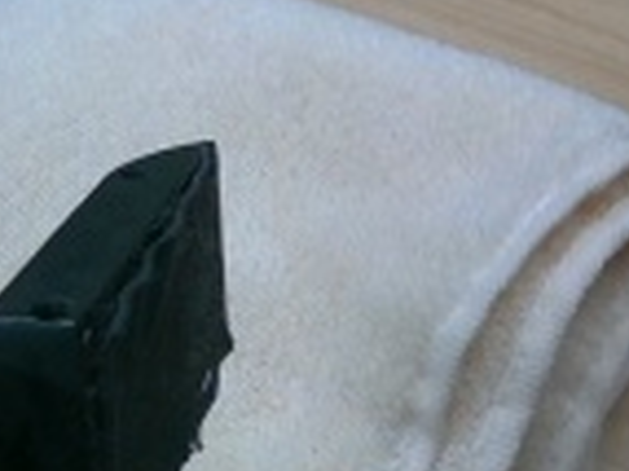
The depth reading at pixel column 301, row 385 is 15.5 cm.
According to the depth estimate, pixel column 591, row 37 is 24.1 cm from the camera.
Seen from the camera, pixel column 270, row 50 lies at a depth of 17.8 cm.
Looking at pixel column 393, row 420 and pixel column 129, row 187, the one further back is pixel column 393, row 420.
